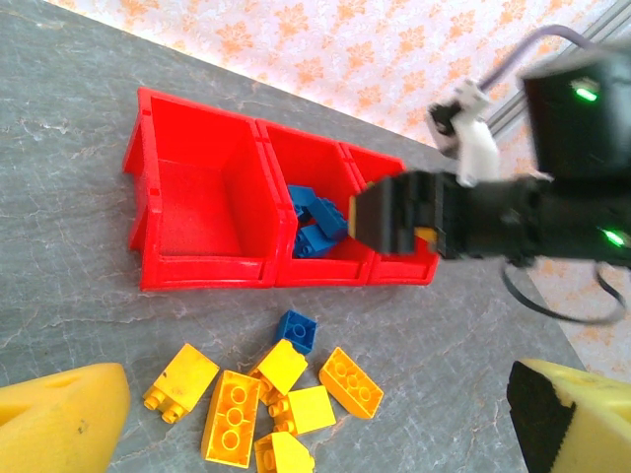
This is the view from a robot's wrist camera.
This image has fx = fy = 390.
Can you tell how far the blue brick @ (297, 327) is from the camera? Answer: 36.6 centimetres
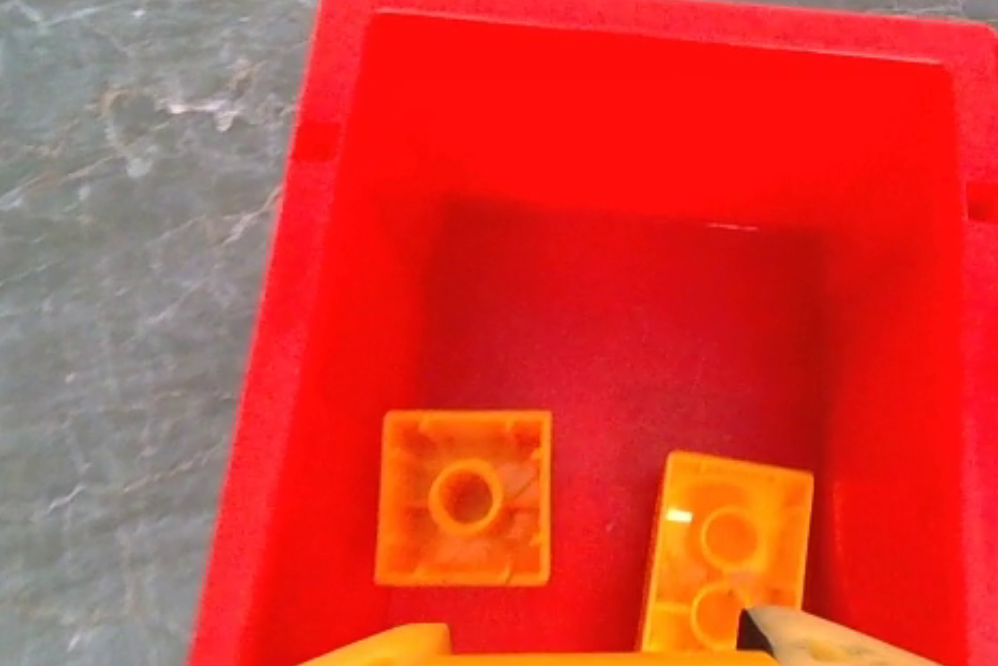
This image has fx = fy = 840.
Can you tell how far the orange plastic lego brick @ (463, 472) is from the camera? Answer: 16.2 centimetres
